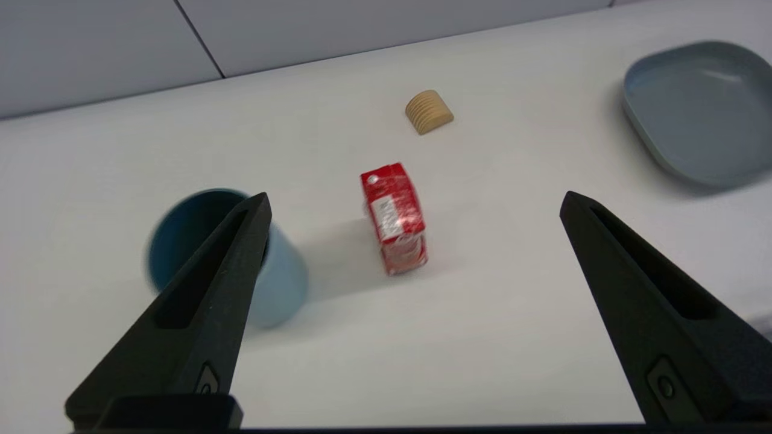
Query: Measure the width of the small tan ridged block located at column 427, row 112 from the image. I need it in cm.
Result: 3 centimetres
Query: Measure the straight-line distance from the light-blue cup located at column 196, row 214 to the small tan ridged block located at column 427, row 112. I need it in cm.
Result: 21 centimetres
